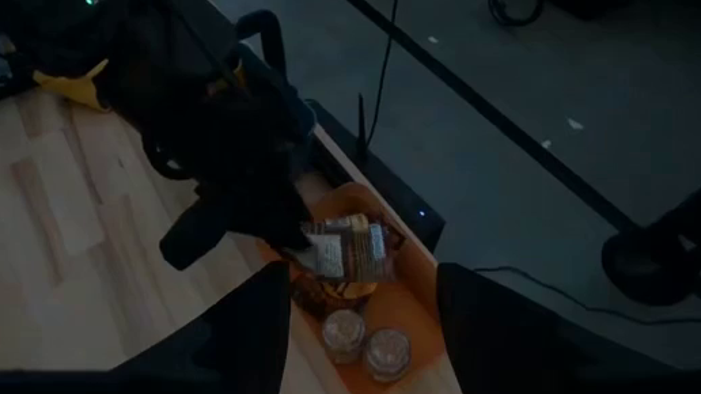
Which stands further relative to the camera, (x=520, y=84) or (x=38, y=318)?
(x=520, y=84)

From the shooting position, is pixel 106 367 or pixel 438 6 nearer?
pixel 106 367

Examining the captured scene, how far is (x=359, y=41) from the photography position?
7.225ft

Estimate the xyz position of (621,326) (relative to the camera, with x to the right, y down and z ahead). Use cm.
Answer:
(84.1, 40.4, 140.2)

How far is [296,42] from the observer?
7.172 feet

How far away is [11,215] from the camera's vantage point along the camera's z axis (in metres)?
0.493

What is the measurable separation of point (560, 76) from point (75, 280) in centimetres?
216.0

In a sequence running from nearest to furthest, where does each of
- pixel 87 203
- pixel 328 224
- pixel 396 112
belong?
pixel 328 224
pixel 87 203
pixel 396 112

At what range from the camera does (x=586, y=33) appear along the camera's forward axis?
2.286 meters

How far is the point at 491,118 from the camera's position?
1.910m

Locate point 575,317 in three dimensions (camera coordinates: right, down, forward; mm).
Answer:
(705, 379, 1414)

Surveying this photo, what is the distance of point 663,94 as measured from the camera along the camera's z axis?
6.681ft

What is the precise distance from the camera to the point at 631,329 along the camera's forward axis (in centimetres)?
139.7

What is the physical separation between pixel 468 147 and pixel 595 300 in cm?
72.0

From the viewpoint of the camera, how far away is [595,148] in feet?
6.017

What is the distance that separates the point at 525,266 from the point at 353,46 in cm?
130.4

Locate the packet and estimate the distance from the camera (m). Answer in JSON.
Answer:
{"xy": [345, 247], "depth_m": 0.383}

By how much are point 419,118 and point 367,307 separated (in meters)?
1.542
